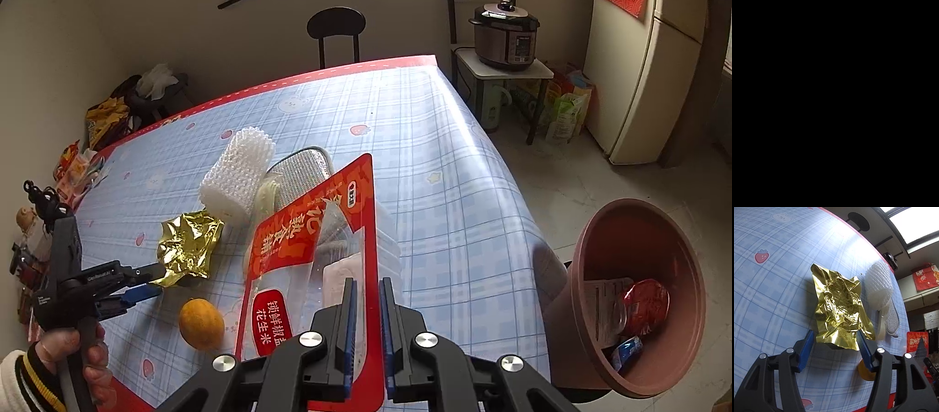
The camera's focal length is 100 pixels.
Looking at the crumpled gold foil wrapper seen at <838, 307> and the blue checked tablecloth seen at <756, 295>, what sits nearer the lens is the blue checked tablecloth.
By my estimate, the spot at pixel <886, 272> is 7.4 inches from the camera.
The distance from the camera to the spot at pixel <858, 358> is 6.6 inches.
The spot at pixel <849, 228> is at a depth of 11.9 inches.
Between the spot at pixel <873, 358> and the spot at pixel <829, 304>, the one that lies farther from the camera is the spot at pixel <829, 304>.
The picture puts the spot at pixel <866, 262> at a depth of 11.2 inches.
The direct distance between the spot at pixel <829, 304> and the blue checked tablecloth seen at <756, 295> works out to 3.9 inches.
